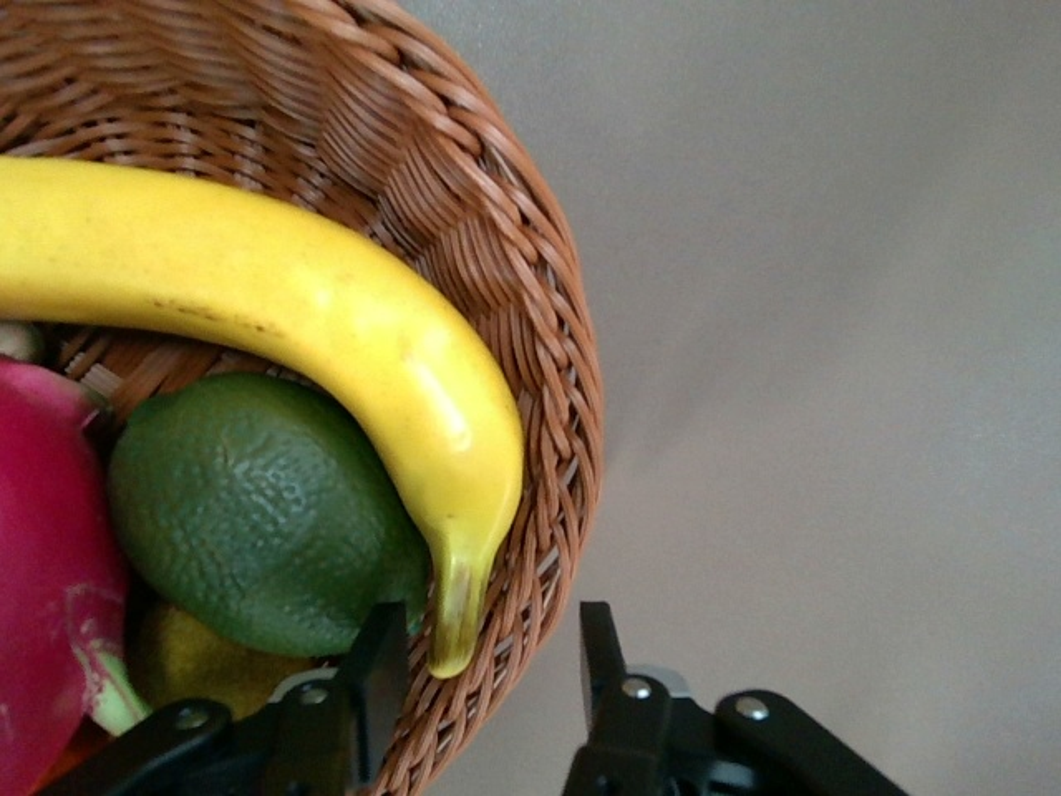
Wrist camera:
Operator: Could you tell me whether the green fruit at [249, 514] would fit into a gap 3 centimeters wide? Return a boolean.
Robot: false
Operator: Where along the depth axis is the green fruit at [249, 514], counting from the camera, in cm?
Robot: ~13.4 centimeters
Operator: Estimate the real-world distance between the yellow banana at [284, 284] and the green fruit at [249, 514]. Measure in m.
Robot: ~0.049 meters
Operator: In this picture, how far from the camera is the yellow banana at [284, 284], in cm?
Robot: ~13.6 centimeters
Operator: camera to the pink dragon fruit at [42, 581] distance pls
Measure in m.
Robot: ~0.122 meters
